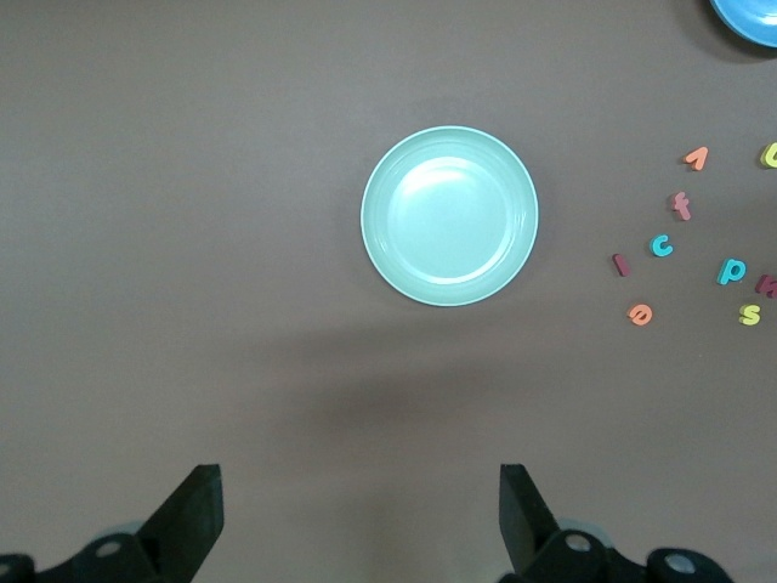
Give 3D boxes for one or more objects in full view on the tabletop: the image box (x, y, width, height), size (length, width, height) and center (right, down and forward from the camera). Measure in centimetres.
- blue plate: [361, 126, 178, 180], [19.3, 19.1, 2.2], [6.9, -8.3, 53.5] cm

